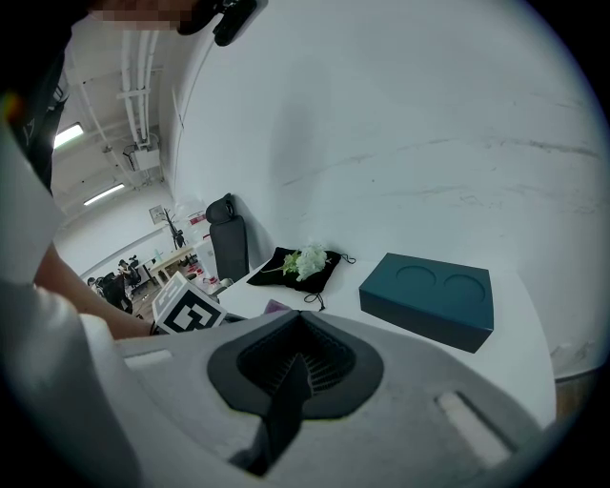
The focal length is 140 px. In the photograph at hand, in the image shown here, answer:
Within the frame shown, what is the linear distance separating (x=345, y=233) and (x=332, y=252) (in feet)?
0.297

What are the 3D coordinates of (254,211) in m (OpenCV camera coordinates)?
(-0.275, -0.171, 0.775)

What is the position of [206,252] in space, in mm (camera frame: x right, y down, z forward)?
(-1049, 114, 1394)

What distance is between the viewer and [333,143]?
362 mm

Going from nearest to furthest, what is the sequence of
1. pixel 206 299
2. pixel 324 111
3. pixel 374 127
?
pixel 206 299 < pixel 374 127 < pixel 324 111

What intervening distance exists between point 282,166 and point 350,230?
0.345 meters

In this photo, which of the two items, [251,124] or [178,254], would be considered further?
[178,254]

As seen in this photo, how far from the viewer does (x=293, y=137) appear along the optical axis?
427 mm

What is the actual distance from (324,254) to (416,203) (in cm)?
31.5

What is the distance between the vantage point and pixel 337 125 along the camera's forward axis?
0.327 meters

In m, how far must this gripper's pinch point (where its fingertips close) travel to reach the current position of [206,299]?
0.127

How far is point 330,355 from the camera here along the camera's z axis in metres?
0.070

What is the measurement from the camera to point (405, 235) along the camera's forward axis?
34.9 centimetres

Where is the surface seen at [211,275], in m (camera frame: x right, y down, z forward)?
(-1.021, 0.382, 1.423)

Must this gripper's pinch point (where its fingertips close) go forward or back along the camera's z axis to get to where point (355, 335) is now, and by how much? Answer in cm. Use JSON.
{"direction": "back", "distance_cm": 3.9}

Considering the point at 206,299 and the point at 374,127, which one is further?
the point at 374,127

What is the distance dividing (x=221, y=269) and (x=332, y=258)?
90.3 centimetres

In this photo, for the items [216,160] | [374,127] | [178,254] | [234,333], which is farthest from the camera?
[178,254]

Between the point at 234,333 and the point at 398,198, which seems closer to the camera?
the point at 234,333

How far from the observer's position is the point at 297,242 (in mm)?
649

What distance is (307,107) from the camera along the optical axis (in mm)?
344

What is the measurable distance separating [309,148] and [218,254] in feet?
3.240

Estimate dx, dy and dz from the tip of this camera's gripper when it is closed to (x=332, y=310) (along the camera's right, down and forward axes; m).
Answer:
(0.077, 0.113, 0.219)

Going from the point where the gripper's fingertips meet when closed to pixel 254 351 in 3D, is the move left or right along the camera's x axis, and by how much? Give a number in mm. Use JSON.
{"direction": "left", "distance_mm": 17}

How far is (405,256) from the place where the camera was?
310mm

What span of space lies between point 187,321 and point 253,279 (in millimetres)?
424

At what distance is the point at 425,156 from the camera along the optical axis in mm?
240
